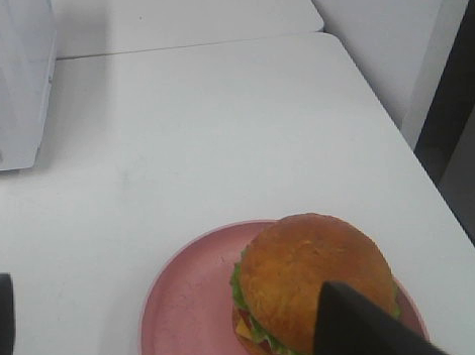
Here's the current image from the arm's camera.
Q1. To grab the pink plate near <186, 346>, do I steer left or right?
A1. right

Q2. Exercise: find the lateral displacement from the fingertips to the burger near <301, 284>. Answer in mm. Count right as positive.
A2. 86

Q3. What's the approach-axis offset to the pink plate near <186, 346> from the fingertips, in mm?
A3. 223

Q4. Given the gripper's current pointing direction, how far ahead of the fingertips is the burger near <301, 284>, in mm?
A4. 170

